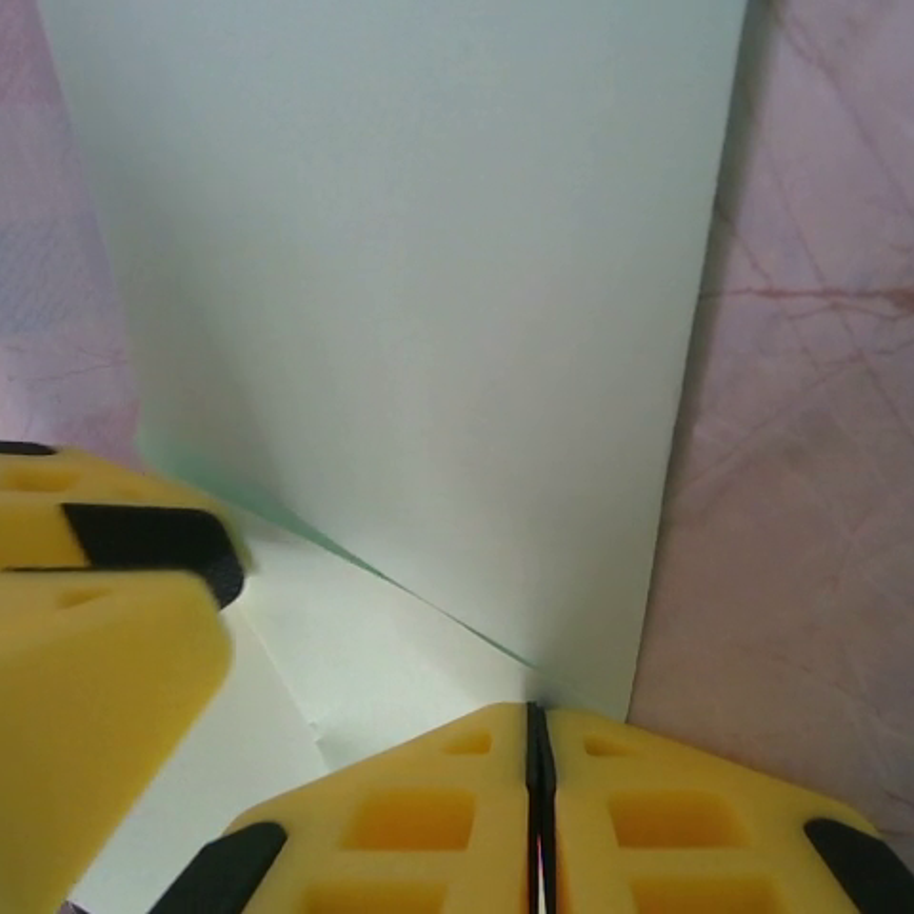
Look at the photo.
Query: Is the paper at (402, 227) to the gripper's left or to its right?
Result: left
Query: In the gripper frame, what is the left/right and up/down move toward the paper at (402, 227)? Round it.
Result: left 0.01 metres, then up 0.06 metres
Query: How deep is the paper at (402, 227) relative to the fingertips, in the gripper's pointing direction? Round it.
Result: 0.01 metres
